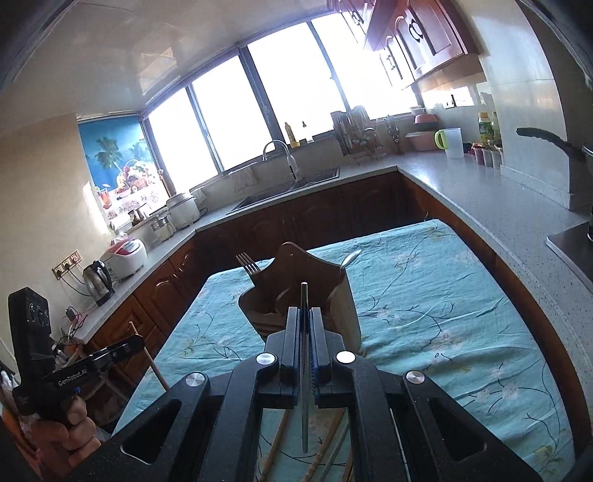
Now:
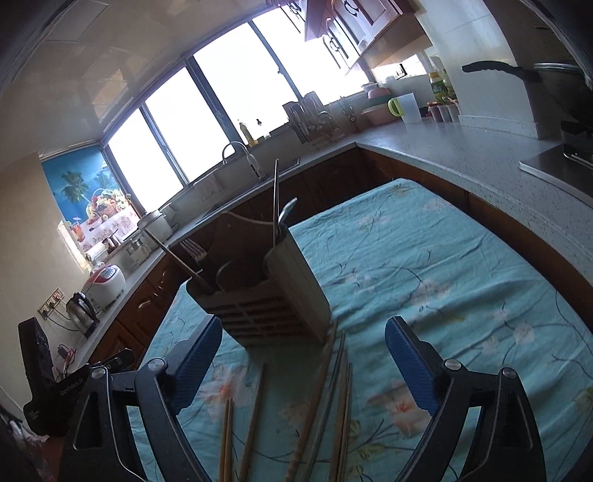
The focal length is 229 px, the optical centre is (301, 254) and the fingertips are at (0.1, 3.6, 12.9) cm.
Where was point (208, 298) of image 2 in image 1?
[258, 315]
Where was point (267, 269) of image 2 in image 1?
[328, 309]
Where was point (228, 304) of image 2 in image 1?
[278, 325]
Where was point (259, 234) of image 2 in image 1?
[319, 270]
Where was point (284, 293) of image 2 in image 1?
[335, 327]
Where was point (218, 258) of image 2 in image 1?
[273, 279]
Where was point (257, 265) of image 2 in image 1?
[316, 300]
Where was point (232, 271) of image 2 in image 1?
[289, 299]
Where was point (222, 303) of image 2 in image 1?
[273, 323]
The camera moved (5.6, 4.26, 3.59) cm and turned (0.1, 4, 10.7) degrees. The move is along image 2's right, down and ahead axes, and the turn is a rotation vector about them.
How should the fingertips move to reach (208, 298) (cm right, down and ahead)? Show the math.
In image 1: (258, 315)
Lens distortion: too large to triangulate
Depth ≈ 27.2 cm
Right of the camera ≈ -11.9 cm
Down from the camera ≈ 5.7 cm
From the fingertips = (right, down, depth) - fingertips = (-11.9, 5.7, 27.2) - (0.1, 3.6, 12.9) = (-12.0, 2.1, 14.3) cm
Between the fingers? no
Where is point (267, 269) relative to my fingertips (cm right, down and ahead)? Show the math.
In image 1: (328, 309)
Lens distortion: small
With the camera's turn undone = (328, 309) rotated by (-0.1, -4, -10.7) degrees = (322, 305)
Parallax in x = 322 - 267 = 55 px
Pixels from centre = 322 - 301 = 21 px
Depth = (focal length · move right - pixels from centre · move ahead) / parallax = (229 · 5.6 - 21 · 3.59) / 55 = (1282.4 - 75.39) / 55 = 1207.01 / 55 = 21.9 cm
Right of the camera = (x - centre x) · depth / focal length = (267 - 301) · 21.9 / 229 = -3.3 cm
Down from the camera = (y - centre y) · depth / focal length = (269 - 254) · 21.9 / 229 = 1.4 cm
From the fingertips = (right, down, depth) - fingertips = (-3.3, 1.4, 21.9) - (0.1, 3.6, 12.9) = (-3.4, -2.2, 9.0) cm
Between the fingers? no
